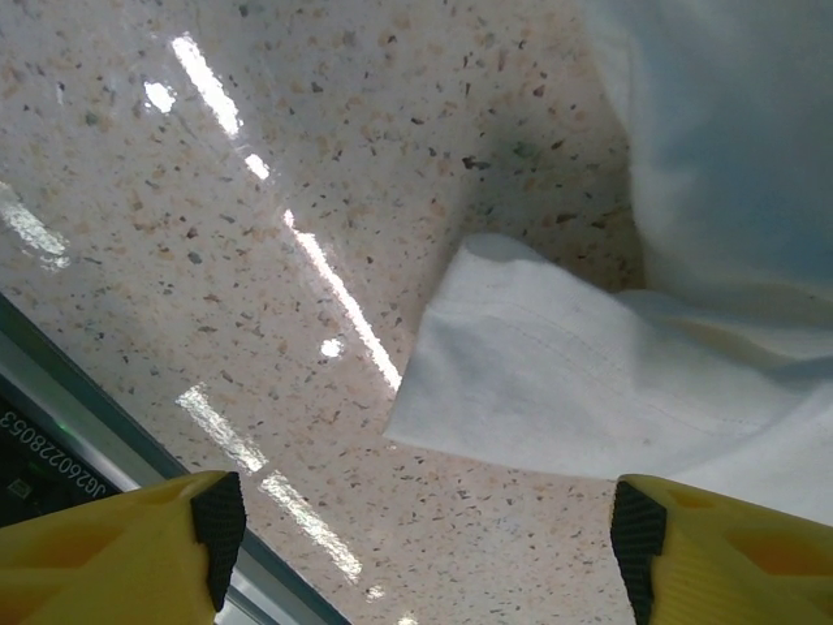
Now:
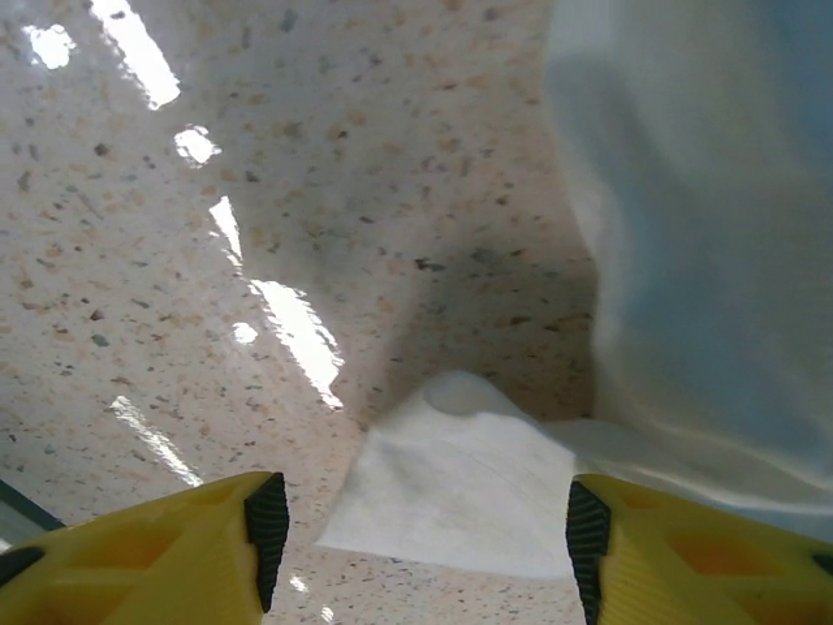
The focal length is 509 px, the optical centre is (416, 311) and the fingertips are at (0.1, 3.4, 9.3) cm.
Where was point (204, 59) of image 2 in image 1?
out of view
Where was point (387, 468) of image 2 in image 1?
[442, 349]
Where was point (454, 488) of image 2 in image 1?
[507, 368]
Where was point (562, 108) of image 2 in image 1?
out of view
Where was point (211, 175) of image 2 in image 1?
[283, 88]
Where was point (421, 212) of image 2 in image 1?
[464, 110]
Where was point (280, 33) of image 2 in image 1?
out of view
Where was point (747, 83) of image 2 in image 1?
out of view
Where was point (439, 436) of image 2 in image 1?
[484, 302]
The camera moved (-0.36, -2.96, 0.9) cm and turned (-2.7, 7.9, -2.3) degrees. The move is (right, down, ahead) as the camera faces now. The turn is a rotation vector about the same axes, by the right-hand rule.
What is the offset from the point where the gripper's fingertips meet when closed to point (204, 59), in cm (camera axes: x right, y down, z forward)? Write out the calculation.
Same point in image 1: out of view, so can't triangulate
Depth: about 8.2 cm
Right of the camera = (x - centre x) * depth / focal length = (204 - 416) * 8.2 / 509 = -3.4 cm
Down from the camera = (y - centre y) * depth / focal length = (59 - 311) * 8.2 / 509 = -4.1 cm
Offset = (right, down, depth) - fingertips = (-3.4, -4.1, 8.2) - (0.1, 3.4, 9.3) = (-3.5, -7.5, -1.1) cm
Would closing now pinch that exact spot? no
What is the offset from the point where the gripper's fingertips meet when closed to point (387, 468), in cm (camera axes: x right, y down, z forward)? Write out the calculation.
Same point in image 1: (442, 349)
Lens distortion: small
With the camera's turn undone = (442, 349) rotated by (2.7, -7.9, 2.3) degrees = (371, 325)
Shift in y = 325 - 468 = -143 px
Pixels from centre = 325 - 311 = 14 px
Depth = (focal length * move down - pixels from centre * move ahead) / shift = (509 * (-2.96) - 14 * 0.9) / (-143) = (-1506.64 - 12.6) / (-143) = -1519.24 / (-143) = 10.6 cm
Right of the camera = (x - centre x) * depth / focal length = (387 - 416) * 10.6 / 509 = -0.6 cm
Down from the camera = (y - centre y) * depth / focal length = (468 - 311) * 10.6 / 509 = 3.3 cm
Offset = (right, down, depth) - fingertips = (-0.6, 3.3, 10.6) - (0.1, 3.4, 9.3) = (-0.7, -0.1, 1.3) cm
Would closing now pinch that exact spot? maybe
